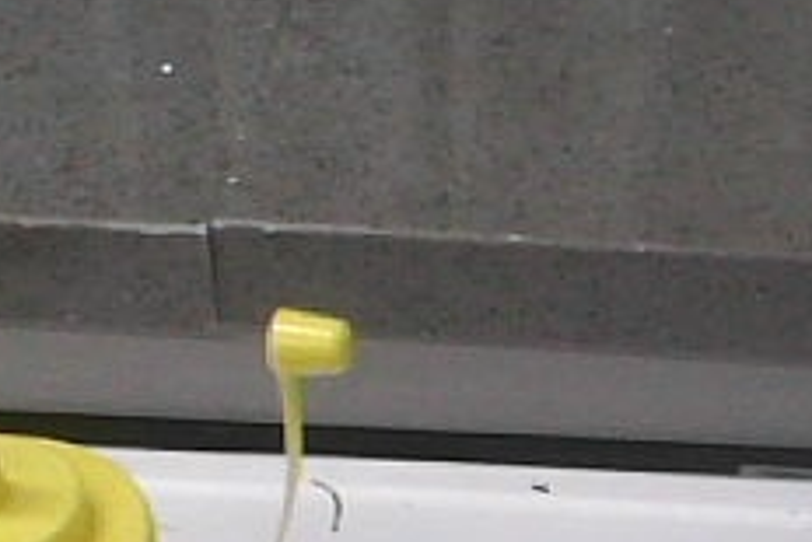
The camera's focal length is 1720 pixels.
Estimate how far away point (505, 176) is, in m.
0.565
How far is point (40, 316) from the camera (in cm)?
55.4
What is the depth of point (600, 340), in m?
0.551
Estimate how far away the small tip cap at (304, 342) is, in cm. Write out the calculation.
Real span ≈ 1.4 cm
Opposite edges: (267, 342), (355, 342)
Apparent span = 355 - 267 = 88 px
Distance = focal length · real span / apparent span = 1720 · 1.4 / 88 = 27.4 cm
